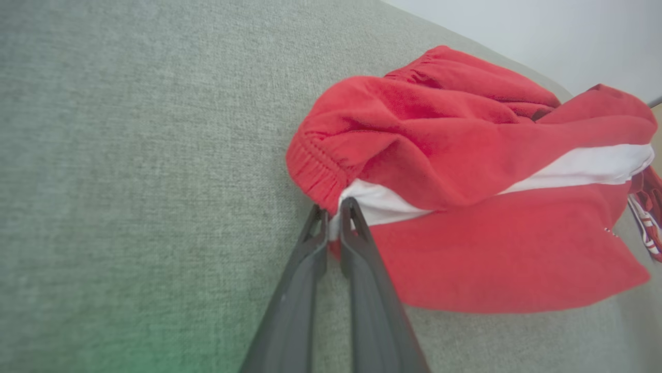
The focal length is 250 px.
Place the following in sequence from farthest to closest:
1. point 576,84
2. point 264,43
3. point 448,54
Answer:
point 576,84
point 448,54
point 264,43

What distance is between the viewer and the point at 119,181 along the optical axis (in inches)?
3.31

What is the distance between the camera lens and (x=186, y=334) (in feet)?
0.253

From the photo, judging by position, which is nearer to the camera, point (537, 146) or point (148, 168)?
point (148, 168)

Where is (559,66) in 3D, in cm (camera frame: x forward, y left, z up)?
(61.2, -58.7, 33.7)

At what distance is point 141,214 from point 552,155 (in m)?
0.199

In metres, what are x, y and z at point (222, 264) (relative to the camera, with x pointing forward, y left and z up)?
(0.088, 0.039, -0.024)

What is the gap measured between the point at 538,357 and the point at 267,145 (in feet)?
0.649

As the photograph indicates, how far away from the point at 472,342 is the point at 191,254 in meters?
0.138

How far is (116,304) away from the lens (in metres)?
0.072

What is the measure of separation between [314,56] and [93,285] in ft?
0.505

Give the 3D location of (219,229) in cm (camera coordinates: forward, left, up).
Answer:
(9.2, 4.1, -1.2)

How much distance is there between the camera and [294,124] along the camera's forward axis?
12.5 centimetres

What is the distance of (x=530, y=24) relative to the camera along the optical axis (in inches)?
19.47

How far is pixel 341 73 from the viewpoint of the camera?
15.9 cm

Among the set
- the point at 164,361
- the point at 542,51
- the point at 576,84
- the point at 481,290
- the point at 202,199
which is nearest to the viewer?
the point at 164,361

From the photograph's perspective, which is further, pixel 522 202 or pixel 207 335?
pixel 522 202

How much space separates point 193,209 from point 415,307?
4.18 inches

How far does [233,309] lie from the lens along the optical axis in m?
0.085

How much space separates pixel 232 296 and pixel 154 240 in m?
0.032

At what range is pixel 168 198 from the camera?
89 mm

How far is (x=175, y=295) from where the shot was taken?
8.0 centimetres
